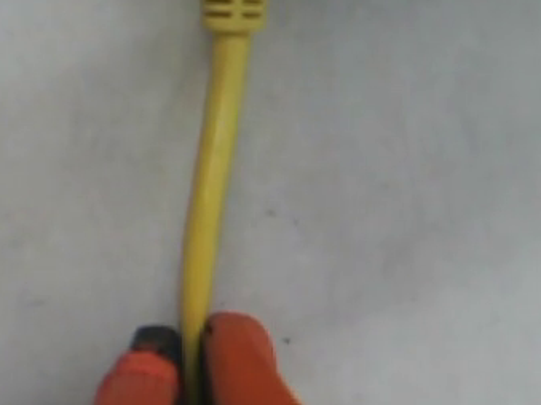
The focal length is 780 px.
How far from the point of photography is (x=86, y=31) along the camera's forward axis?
12.3 cm

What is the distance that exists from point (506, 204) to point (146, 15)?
0.253 feet

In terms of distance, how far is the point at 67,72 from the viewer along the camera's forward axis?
0.406 ft

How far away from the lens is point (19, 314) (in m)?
0.13

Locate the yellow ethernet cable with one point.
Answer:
[214, 166]

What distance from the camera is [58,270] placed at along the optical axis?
13.1 cm

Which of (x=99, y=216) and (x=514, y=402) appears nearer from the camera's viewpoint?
(x=99, y=216)

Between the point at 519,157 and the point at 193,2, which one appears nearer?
the point at 193,2

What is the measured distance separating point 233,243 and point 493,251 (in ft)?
0.17

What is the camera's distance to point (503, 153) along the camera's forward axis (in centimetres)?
15.2

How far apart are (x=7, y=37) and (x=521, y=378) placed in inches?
4.64

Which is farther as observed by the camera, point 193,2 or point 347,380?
point 347,380

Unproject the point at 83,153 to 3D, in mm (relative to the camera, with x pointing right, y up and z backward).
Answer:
(-31, 8, -128)

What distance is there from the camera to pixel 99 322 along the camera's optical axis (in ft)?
0.44

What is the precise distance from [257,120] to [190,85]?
0.044 feet

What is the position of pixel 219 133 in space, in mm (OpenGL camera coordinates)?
(-8, 11, -120)

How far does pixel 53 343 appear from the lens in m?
0.13

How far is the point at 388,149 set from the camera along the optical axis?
0.14 meters
